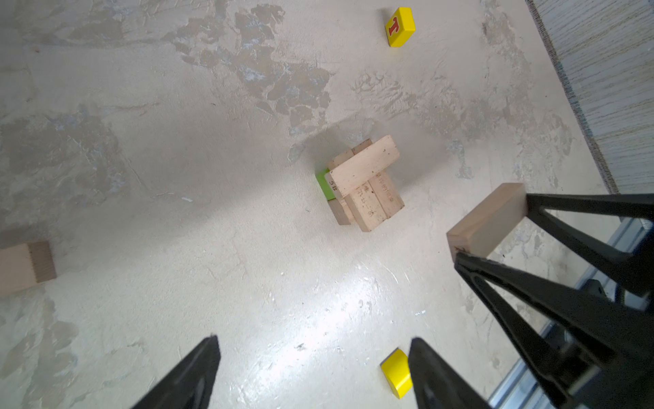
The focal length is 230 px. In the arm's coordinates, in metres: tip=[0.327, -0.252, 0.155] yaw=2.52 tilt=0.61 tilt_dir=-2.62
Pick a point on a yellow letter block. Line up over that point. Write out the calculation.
Yellow letter block: at (400, 26)
Going straight down, the gripper lands at: (271, 264)
Error right in the image ≈ 0.156 m
Error up in the image ≈ 0.267 m
Image right, in the arm's axes = (cos(yaw), sin(yaw)) = (cos(2.52), sin(2.52)) = (-0.813, 0.582)
Image up, in the arm's axes = (-sin(yaw), cos(yaw)) = (-0.582, -0.813)
Move = error right * image right + error up * image up = 0.156 * (-0.813, 0.582) + 0.267 * (-0.582, -0.813) = (-0.282, -0.126) m
Goal = tip + move = (0.327, -0.252) + (-0.282, -0.126) = (0.045, -0.378) m
Length of the move = sqrt((-0.282)^2 + (-0.126)^2) = 0.309 m
Lined up to begin with (within 0.02 m)? 0.309 >= 0.02, so no
